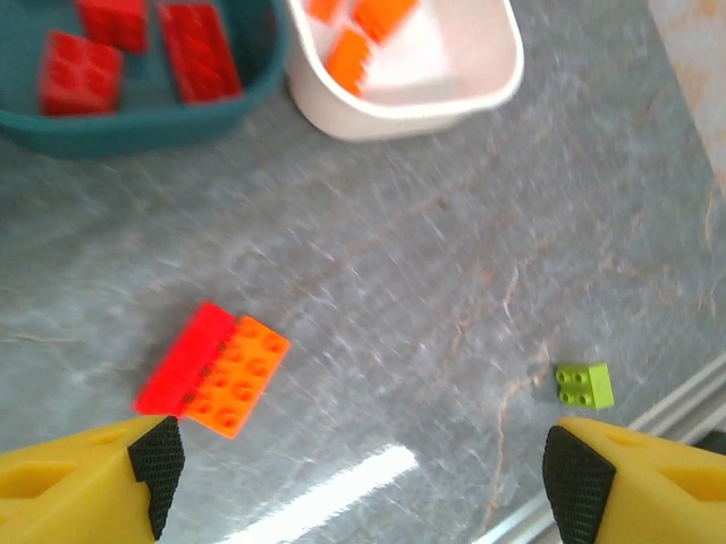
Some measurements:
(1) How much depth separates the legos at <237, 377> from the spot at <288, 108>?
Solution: Approximately 5.1 cm.
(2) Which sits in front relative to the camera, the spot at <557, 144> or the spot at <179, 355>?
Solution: The spot at <179, 355>.
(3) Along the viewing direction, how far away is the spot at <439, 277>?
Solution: Approximately 32.8 cm.
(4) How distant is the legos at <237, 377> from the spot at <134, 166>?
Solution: Approximately 13.8 cm.
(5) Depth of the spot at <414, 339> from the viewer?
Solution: Approximately 31.3 cm.
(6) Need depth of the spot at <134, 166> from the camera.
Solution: Approximately 26.1 cm.
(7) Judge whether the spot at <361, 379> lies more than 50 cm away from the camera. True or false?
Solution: False.
